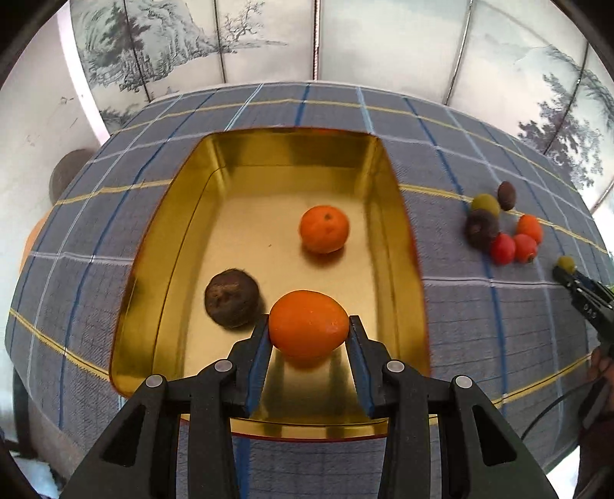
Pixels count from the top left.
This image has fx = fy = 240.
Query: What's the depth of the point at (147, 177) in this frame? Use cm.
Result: roughly 24.2 centimetres
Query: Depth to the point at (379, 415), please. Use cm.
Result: roughly 6.3 centimetres
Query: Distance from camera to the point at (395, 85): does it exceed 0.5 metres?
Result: yes
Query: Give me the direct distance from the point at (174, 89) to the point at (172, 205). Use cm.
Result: roughly 121.3 centimetres
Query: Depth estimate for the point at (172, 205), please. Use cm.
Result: roughly 16.3 centimetres
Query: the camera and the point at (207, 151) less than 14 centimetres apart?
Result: no
